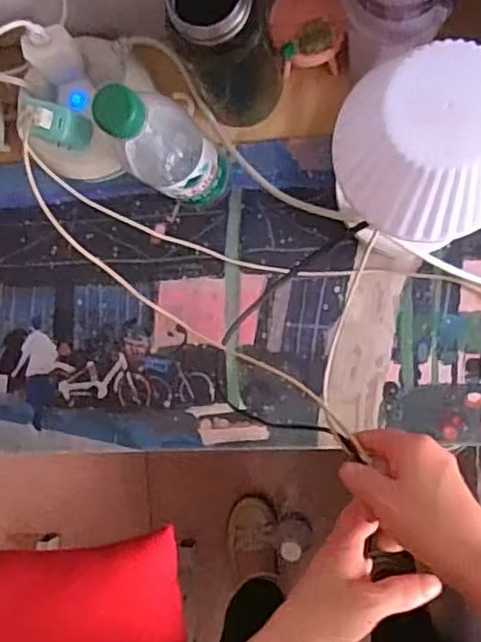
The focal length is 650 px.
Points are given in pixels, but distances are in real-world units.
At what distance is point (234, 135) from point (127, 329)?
0.217 meters

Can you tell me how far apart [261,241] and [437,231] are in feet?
0.696

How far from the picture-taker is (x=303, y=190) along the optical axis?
2.057ft

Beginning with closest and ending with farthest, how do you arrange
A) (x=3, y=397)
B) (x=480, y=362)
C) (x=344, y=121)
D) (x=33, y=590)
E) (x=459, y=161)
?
(x=459, y=161), (x=344, y=121), (x=480, y=362), (x=3, y=397), (x=33, y=590)

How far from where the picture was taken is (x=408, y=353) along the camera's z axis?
611mm

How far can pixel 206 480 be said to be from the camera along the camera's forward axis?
4.112ft

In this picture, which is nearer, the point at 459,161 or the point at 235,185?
the point at 459,161

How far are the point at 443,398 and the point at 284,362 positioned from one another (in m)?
0.153

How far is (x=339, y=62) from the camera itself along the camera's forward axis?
61.1cm

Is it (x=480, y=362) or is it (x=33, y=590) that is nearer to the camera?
(x=480, y=362)

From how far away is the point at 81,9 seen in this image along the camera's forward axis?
1.803ft

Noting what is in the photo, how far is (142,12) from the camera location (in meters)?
0.567

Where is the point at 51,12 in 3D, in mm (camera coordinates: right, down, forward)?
(-165, -268, 574)

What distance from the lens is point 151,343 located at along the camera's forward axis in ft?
2.134

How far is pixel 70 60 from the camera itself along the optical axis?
58.2 cm

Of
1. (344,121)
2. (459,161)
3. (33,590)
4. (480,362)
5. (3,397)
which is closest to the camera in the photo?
(459,161)

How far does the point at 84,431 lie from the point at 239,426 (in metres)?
0.161

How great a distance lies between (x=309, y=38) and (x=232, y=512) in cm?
89.8

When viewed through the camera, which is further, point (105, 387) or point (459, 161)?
point (105, 387)

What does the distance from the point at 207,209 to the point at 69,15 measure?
204 millimetres

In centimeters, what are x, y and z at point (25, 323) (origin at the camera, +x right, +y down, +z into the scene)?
(-22.2, 0.3, 66.9)

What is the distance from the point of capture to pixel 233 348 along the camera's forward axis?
638 millimetres

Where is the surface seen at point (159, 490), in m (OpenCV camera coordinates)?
(-0.159, 0.335, 1.265)
